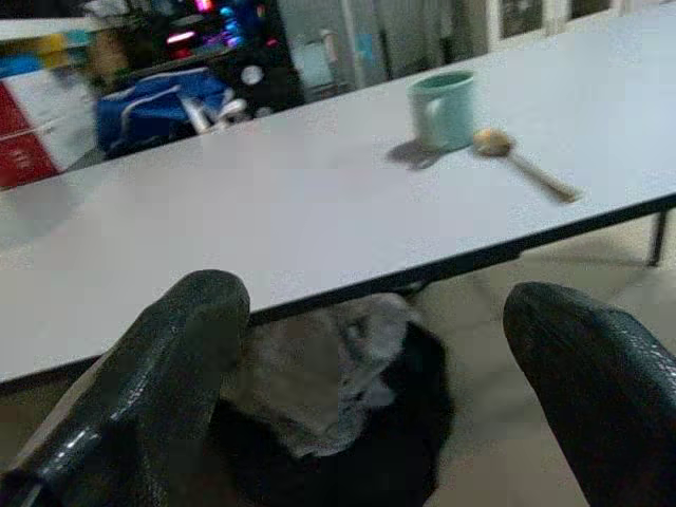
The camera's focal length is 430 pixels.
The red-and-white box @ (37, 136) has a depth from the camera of 942 mm.
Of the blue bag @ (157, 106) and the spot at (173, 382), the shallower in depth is the spot at (173, 382).
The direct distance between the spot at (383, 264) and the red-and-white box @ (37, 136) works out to 970 mm.
